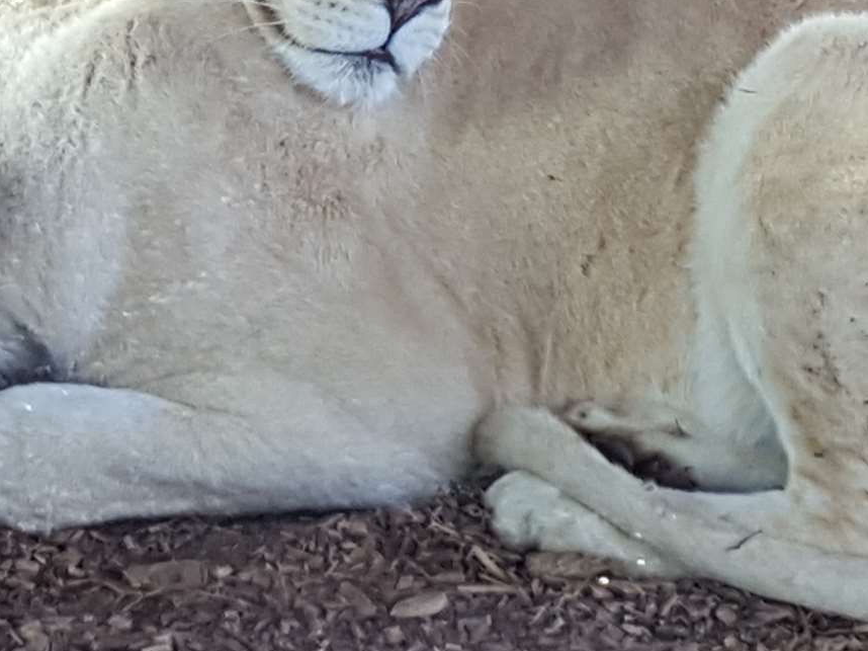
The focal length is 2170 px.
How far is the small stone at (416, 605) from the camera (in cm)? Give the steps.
Opposite edges: (390, 614), (449, 598)
Real size ≈ 12.7 cm
Size in the image = √((449 − 390)² + (614 − 598)²) = 61 px
Distance from the camera = focal length × real size ÷ size in the image = 2170 × 12.7 ÷ 61 = 451.8 cm
